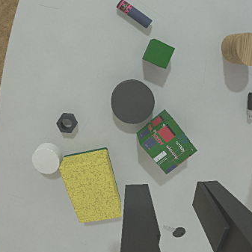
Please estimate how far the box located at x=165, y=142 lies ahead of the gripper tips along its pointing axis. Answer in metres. about 0.184 metres
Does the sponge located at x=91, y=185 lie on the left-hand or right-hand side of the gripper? left
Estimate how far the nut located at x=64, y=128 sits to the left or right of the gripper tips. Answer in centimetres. left: 9.3 centimetres
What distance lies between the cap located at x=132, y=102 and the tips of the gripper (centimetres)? about 21.2 centimetres
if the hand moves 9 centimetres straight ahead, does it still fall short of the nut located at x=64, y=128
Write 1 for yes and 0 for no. 1
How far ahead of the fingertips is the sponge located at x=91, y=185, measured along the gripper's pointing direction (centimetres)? about 19.2 centimetres
